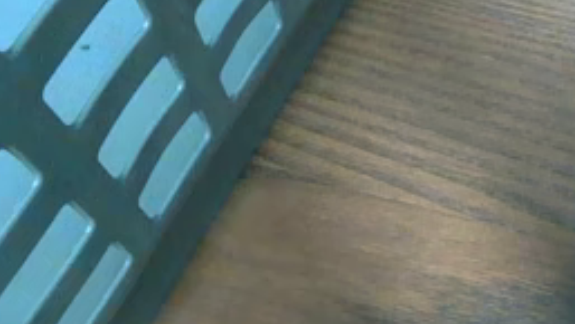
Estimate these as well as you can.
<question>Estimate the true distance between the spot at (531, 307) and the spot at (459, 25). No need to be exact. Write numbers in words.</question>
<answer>Ten centimetres.</answer>
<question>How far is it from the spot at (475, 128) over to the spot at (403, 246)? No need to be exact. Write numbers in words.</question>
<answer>Four centimetres.</answer>
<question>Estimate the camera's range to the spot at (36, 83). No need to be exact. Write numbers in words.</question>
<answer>Fourteen centimetres.</answer>
